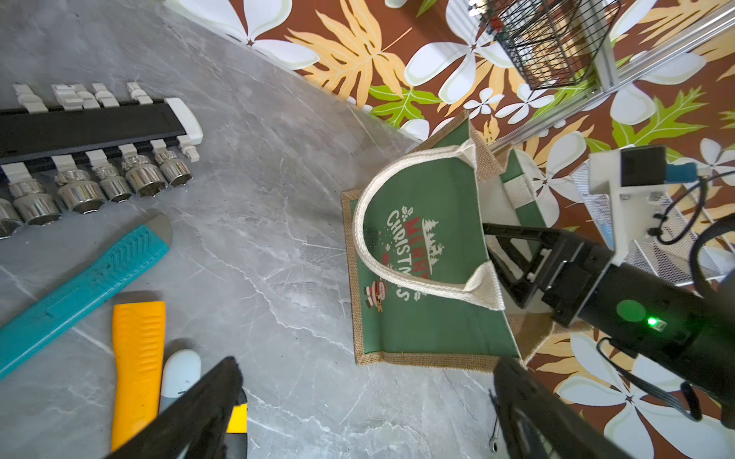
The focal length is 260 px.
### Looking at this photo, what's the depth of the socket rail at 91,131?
23.6 cm

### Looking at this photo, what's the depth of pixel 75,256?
21.6 cm

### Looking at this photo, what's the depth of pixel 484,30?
48.4 cm

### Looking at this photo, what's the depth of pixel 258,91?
40.0 cm

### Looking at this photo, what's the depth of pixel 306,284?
34.8 cm

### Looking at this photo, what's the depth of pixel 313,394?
30.7 cm

